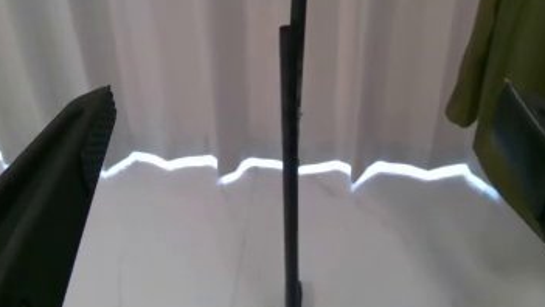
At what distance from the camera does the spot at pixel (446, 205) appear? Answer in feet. 4.9 ft
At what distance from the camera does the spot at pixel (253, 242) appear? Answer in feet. 4.6 ft
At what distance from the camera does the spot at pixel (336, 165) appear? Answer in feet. 5.4 ft
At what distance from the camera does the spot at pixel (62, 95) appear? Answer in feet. 5.0 ft
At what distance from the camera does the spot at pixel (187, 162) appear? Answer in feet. 5.4 ft
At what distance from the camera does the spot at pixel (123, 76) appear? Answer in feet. 5.0 ft
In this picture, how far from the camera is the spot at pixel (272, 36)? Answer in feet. 4.7 ft
